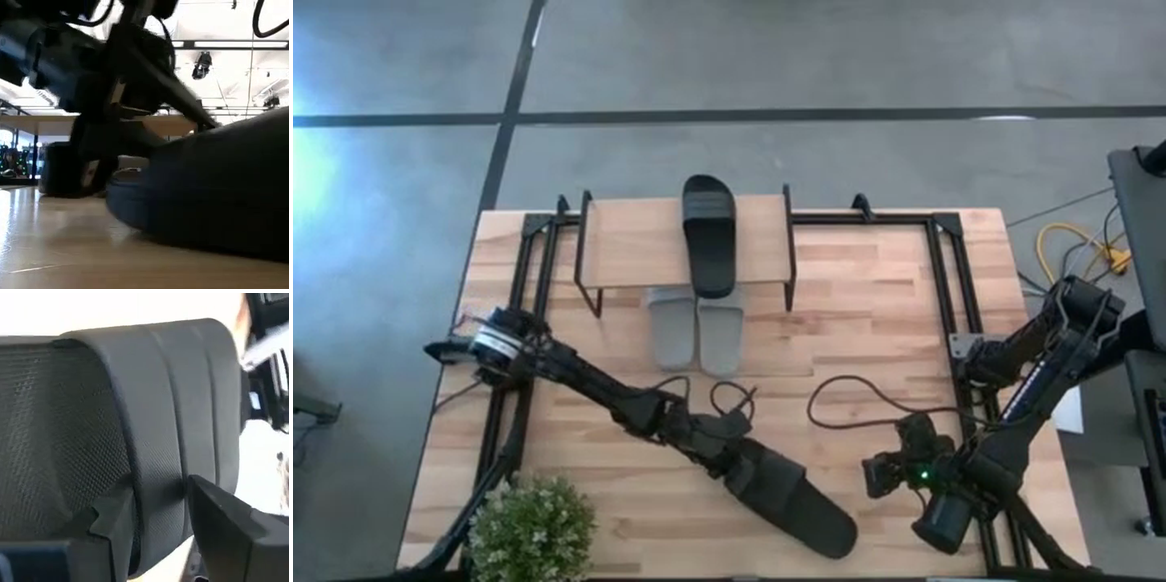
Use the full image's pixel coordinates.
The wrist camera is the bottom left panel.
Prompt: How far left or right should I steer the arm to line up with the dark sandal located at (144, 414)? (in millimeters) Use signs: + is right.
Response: -8

